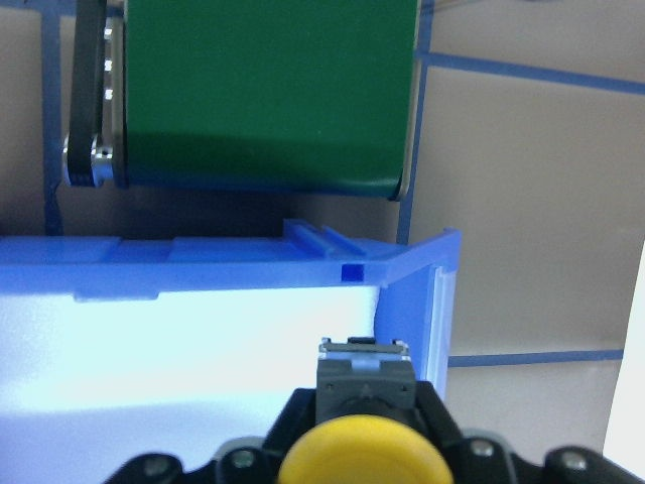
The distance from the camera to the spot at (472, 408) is forty centimetres.
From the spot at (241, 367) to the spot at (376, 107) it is twenty centimetres.
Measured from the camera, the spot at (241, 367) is thirty-three centimetres away.
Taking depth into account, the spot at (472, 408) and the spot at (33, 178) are thirty-seven centimetres apart.
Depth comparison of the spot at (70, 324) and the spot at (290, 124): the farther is the spot at (70, 324).
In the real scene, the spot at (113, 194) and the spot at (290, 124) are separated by thirteen centimetres, point to point.
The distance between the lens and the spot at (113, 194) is thirty centimetres.
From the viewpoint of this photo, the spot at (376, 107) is twenty-six centimetres away.
